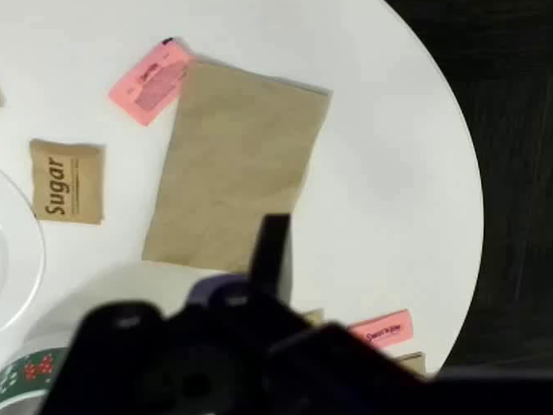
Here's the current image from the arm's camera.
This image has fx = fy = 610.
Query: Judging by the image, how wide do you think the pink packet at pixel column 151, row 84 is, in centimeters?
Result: 3.5 centimeters
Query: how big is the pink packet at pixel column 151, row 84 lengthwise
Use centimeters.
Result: 6.2 centimeters
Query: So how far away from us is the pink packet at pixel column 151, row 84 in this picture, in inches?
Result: 16.8 inches
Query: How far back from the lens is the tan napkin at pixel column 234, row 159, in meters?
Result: 0.460 meters
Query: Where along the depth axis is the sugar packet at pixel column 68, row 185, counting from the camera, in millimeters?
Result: 440 millimeters
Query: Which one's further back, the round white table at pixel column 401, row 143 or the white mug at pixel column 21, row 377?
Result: the round white table
